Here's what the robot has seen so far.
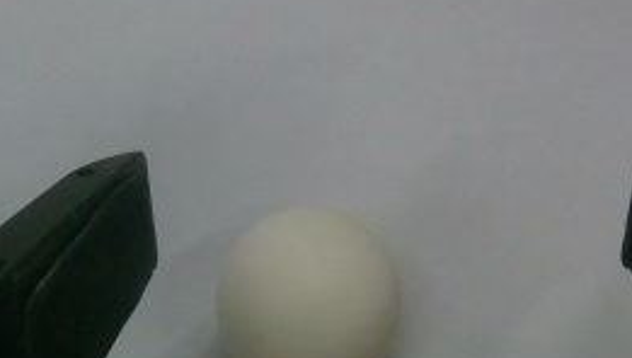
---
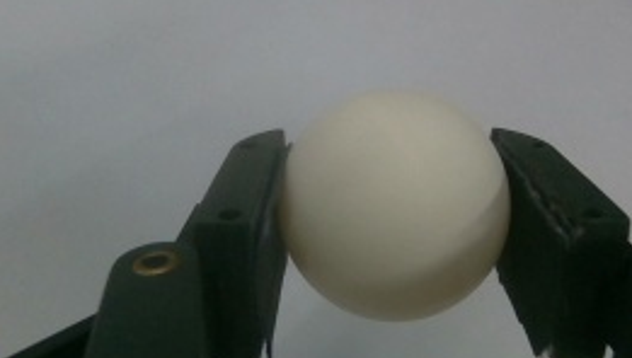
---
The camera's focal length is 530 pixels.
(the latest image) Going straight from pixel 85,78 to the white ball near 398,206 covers 6.4 in.
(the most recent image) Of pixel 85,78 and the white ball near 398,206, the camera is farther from pixel 85,78.
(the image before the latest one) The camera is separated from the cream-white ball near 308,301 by 4.1 in.
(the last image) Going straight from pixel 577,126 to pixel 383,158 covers 8.2 in.
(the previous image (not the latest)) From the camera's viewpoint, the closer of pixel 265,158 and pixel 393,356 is pixel 393,356.
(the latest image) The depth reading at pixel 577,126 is 9.6 in.
